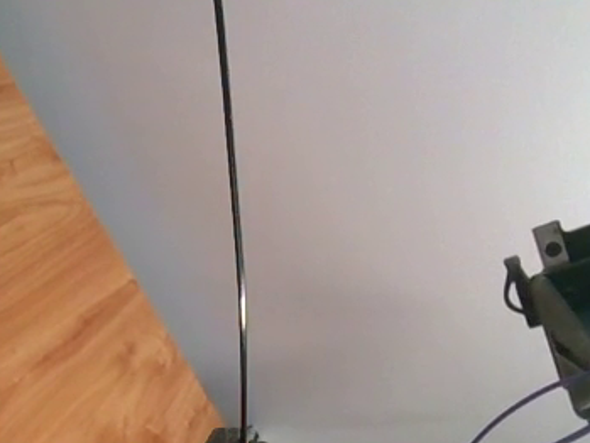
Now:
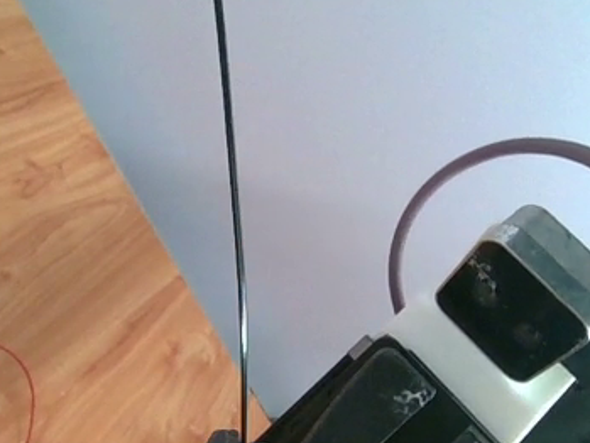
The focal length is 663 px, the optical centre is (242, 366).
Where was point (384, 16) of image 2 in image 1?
[327, 22]
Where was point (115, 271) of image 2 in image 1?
[69, 268]
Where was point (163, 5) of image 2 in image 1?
[113, 14]
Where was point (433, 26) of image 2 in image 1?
[374, 31]
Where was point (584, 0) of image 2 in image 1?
[511, 6]
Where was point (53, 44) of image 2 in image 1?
[3, 53]
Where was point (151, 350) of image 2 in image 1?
[106, 347]
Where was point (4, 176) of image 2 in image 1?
out of view
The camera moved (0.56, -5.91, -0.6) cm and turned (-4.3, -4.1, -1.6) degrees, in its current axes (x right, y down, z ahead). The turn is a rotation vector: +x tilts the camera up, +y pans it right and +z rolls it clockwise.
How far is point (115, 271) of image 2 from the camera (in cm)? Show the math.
Same point in image 1: (69, 268)
Lens distortion: small
Without the rotation = (69, 268) rotated by (4.3, 4.1, 1.6) degrees = (120, 214)
Disparity in y = 214 - 271 = -57 px
Pixels from centre = 214 - 366 = -152 px
Depth = (focal length × move down - pixels from centre × move ahead) / disparity = (663 × (-5.91) - (-152) × (-0.6)) / (-57) = (-3918.33 - 91.2) / (-57) = -4009.53 / (-57) = 70.3 cm
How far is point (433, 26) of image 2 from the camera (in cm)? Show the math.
Same point in image 1: (374, 31)
Lens distortion: small
Without the rotation = (374, 31) rotated by (4.3, 4.1, 1.6) degrees = (442, -36)
Disparity in y = -36 - 26 = -62 px
Pixels from centre = -36 - 366 = -402 px
Depth = (focal length × move down - pixels from centre × move ahead) / disparity = (663 × (-5.91) - (-402) × (-0.6)) / (-62) = (-3918.33 - 241.2) / (-62) = -4159.53 / (-62) = 67.1 cm
